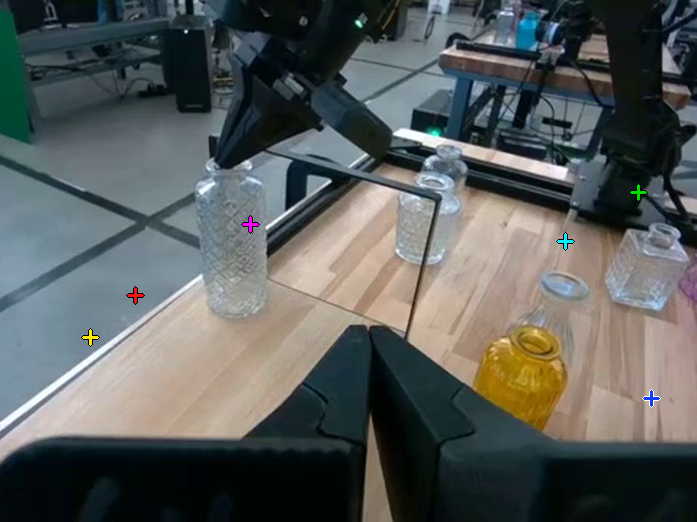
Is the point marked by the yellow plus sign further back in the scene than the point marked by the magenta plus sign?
yes

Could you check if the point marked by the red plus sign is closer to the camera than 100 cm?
no

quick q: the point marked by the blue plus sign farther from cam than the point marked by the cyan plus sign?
no

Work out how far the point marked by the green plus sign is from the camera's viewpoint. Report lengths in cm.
66.4

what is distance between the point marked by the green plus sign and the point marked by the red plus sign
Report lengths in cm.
163.3

